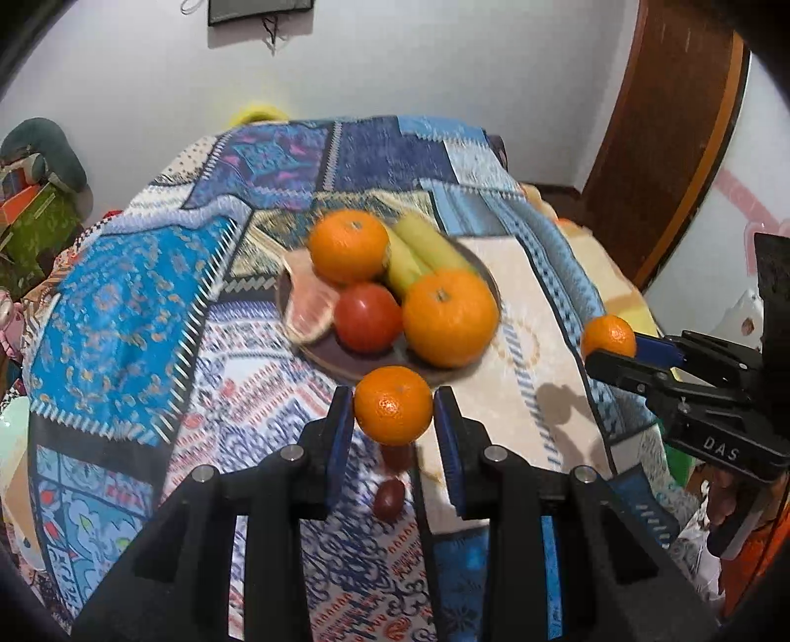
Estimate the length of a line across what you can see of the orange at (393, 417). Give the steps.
Actual span ≈ 3.2 cm
Edges: (393, 366), (393, 446)
Apparent span = 446 - 366 = 80 px
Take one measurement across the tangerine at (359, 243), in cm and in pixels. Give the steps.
Actual span ≈ 6.0 cm
Edges: (310, 254), (388, 238)
Apparent span = √((388 - 310)² + (254 - 238)²) = 80 px
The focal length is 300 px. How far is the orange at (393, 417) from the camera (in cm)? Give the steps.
Distance from the camera = focal length × actual span / apparent span = 300 × 3.2 / 80 = 12.0 cm
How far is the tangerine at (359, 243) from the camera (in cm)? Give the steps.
Distance from the camera = focal length × actual span / apparent span = 300 × 6.0 / 80 = 22.5 cm
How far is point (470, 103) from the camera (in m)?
1.178
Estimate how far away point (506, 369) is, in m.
0.234
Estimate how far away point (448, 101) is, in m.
1.146
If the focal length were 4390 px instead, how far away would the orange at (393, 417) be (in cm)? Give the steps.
Distance from the camera = focal length × actual span / apparent span = 4390 × 3.2 / 80 = 175.6 cm
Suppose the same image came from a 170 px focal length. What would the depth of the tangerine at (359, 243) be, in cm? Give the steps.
Distance from the camera = focal length × actual span / apparent span = 170 × 6.0 / 80 = 12.8 cm
